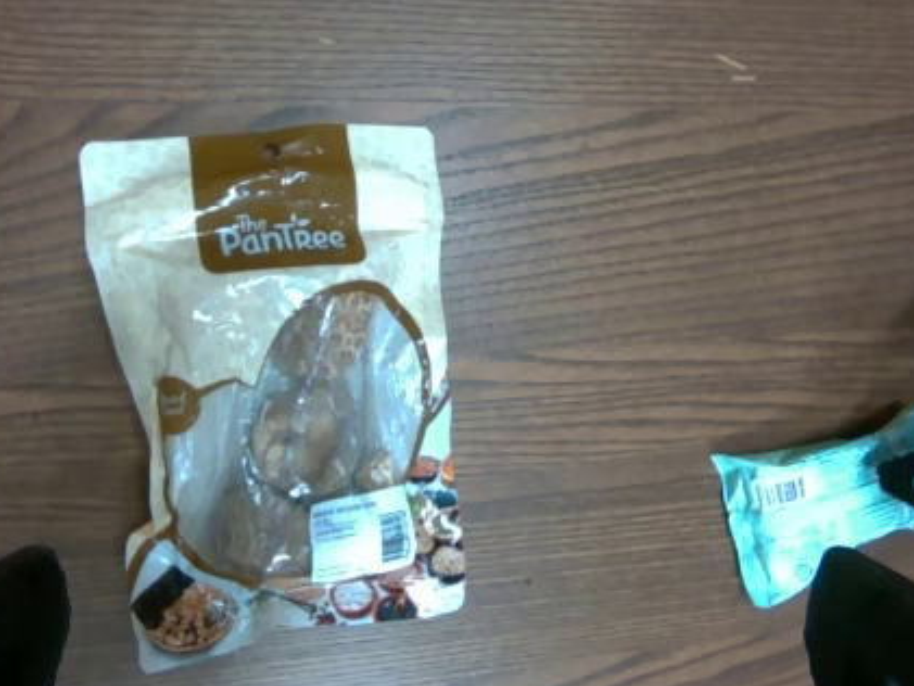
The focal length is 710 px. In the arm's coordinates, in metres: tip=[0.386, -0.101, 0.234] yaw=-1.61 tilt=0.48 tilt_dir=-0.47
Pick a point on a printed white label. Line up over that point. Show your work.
Printed white label: pixel (363, 524)
Going straight down, the gripper lands at: (317, 402)
Offset right in the image ≈ 0.021 m
Offset up in the image ≈ -0.054 m
Image right, in the arm's axes = (cos(yaw), sin(yaw)) = (cos(-1.61), sin(-1.61)) = (-0.039, -0.999)
Image up, in the arm's axes = (-sin(yaw), cos(yaw)) = (0.999, -0.039)
Move = offset right * image right + offset up * image up = 0.021 * (-0.039, -0.999) + (-0.054) * (0.999, -0.039) = (-0.055, -0.019) m
Target = tip + move = (0.386, -0.101) + (-0.055, -0.019) = (0.331, -0.120) m
Length of the move = sqrt((-0.055)^2 + (-0.019)^2) = 0.058 m
Already lined up (within 0.02 m)? 0.058 >= 0.02, so no
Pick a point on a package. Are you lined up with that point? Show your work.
Package: pixel (265, 231)
Going straight down, the gripper lands at: (317, 402)
Offset right in the image ≈ -0.023 m
Offset up in the image ≈ 0.073 m
Image right, in the arm's axes = (cos(yaw), sin(yaw)) = (cos(-1.61), sin(-1.61)) = (-0.039, -0.999)
Image up, in the arm's axes = (-sin(yaw), cos(yaw)) = (0.999, -0.039)
Move = offset right * image right + offset up * image up = -0.023 * (-0.039, -0.999) + 0.073 * (0.999, -0.039) = (0.074, 0.020) m
Target = tip + move = (0.386, -0.101) + (0.074, 0.020) = (0.460, -0.081) m
Length of the move = sqrt(0.074^2 + 0.020^2) = 0.077 m
Lined up (within 0.02 m)? 0.077 >= 0.02, so no
